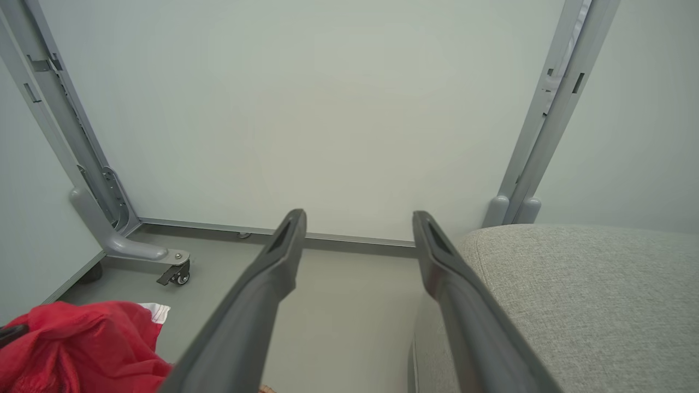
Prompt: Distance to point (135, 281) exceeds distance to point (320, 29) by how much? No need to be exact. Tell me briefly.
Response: by 198 mm

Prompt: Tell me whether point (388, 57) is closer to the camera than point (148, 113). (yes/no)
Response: yes

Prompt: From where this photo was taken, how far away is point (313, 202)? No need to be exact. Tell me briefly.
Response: The camera is 651 mm from point (313, 202).

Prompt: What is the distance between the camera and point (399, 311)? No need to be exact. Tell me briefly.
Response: About 601 mm from the camera.

